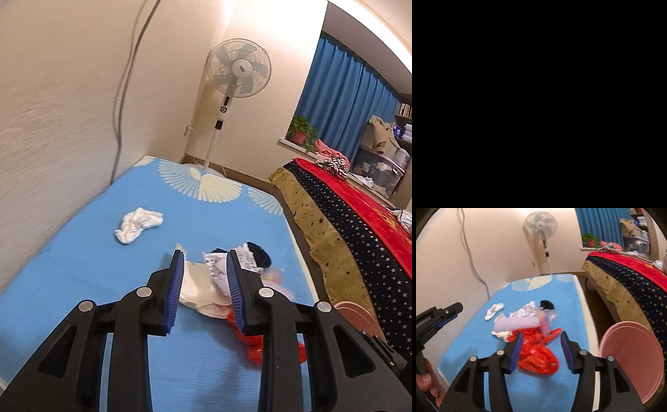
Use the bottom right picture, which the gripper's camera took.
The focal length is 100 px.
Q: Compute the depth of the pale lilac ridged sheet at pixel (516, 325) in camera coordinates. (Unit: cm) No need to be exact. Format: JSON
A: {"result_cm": 18}
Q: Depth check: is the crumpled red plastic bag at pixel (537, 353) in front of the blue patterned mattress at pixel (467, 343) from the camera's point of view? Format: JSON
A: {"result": true}
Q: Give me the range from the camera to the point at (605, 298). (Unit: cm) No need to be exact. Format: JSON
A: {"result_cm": 56}
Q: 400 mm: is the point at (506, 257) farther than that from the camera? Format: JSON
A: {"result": true}
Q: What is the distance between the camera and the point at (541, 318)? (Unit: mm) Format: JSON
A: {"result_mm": 221}
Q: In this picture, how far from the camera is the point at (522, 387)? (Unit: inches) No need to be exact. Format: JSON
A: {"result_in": 5}
